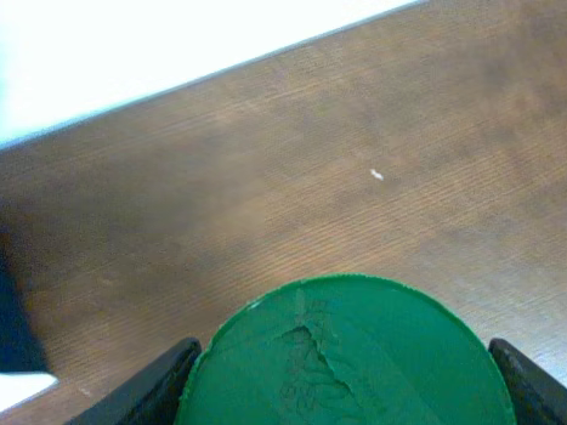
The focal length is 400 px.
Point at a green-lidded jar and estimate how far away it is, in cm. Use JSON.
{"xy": [344, 357], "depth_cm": 7.1}
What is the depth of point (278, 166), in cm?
23.6
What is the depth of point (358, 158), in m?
0.240
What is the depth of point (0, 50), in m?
0.230
